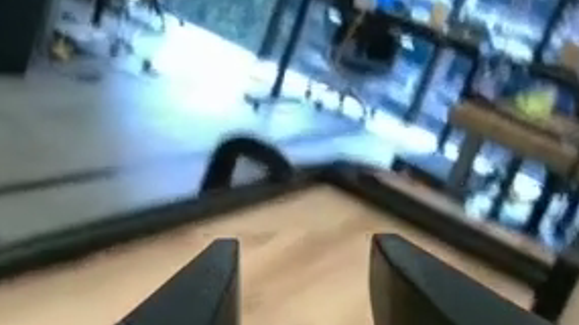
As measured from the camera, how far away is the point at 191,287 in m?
0.084

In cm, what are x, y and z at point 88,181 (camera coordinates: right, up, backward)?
(-79.8, -7.6, -255.7)

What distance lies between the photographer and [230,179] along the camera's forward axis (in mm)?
755

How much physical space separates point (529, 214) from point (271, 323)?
3.048m

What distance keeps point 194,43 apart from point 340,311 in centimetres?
495.3

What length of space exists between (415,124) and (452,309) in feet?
14.706

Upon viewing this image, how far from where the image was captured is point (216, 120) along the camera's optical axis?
396.9 centimetres

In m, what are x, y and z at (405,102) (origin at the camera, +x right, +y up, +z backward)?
(0.768, 0.405, -4.488)

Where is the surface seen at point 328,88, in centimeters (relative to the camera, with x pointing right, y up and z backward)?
(26.1, 52.3, -465.6)

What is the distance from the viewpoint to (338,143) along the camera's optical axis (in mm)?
4392

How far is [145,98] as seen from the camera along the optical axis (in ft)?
12.779

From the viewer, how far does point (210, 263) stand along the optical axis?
3.69 inches

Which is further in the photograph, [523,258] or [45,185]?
[45,185]

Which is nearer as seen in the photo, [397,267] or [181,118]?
[397,267]

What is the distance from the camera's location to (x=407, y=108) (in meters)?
4.490

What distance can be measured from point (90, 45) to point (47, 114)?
1311 mm

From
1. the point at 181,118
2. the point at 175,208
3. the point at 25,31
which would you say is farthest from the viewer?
the point at 181,118

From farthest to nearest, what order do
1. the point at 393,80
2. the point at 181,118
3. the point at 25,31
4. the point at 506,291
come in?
the point at 393,80 > the point at 181,118 > the point at 25,31 > the point at 506,291

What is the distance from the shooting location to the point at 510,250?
806 mm

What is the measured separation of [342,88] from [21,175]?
2.657 m

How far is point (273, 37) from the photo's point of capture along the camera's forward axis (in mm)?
5066

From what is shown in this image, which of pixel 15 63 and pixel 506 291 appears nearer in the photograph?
pixel 506 291

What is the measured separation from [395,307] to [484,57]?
3.913 meters
